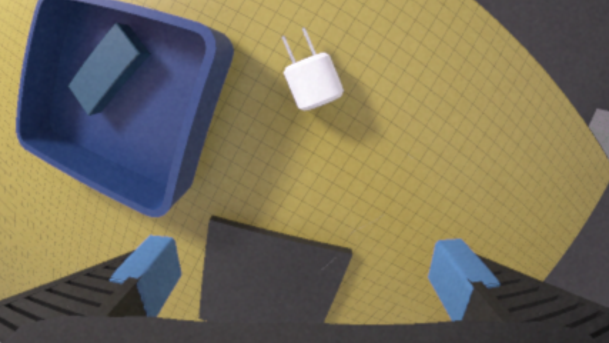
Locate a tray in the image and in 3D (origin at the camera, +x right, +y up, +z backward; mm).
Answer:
[139,110], at (-116, 42, -188)

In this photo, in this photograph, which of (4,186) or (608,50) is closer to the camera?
(4,186)

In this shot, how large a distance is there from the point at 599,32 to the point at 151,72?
1.851 metres

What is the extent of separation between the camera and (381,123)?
193 mm

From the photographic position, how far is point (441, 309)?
0.804 ft

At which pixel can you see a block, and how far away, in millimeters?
(109, 67), 162 millimeters

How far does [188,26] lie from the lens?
13.8cm

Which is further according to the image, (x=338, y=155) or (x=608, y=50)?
(x=608, y=50)

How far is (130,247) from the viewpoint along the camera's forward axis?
228mm

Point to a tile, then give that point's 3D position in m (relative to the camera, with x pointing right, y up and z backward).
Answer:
(267, 275), at (-0.028, -0.079, -0.222)

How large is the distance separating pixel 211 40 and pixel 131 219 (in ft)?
0.531

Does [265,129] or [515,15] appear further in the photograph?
[515,15]

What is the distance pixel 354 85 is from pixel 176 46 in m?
0.119

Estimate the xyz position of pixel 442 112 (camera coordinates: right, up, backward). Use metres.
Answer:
(0.094, 0.040, -0.190)

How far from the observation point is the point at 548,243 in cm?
22.5

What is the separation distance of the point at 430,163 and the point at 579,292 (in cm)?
236.2

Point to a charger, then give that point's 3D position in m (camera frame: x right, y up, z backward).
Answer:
(313,79), at (0.005, 0.050, -0.160)

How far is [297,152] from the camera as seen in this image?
20.0cm

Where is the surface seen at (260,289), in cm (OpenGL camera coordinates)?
(-3.5, -9.3, -22.7)

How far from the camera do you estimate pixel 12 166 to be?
0.679ft

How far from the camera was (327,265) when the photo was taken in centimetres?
21.8
